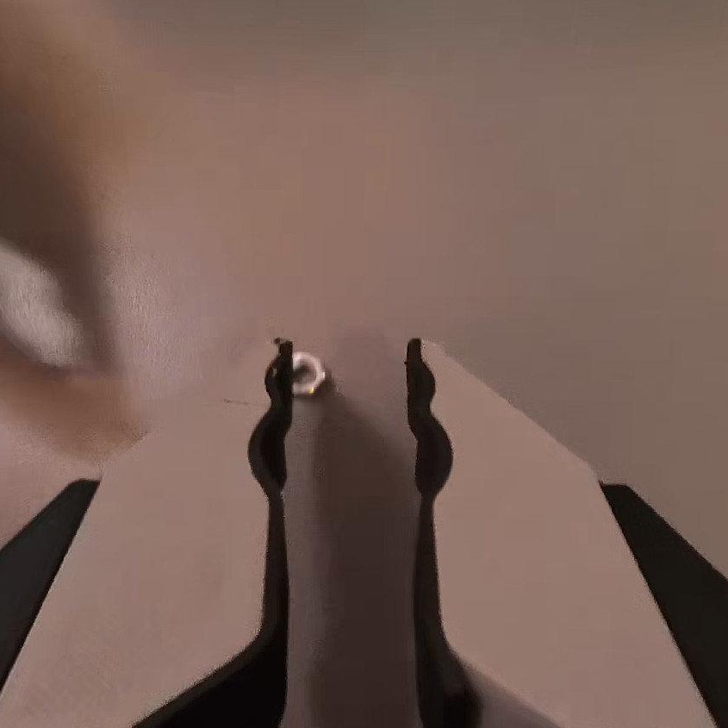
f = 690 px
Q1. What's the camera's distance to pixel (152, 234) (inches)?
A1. 7.2

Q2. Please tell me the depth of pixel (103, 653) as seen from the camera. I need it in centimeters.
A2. 6.9

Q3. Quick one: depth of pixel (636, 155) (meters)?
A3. 0.188

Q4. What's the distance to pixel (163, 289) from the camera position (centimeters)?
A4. 17.8

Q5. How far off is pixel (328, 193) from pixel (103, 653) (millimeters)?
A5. 139

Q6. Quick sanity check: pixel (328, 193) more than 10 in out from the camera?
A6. no

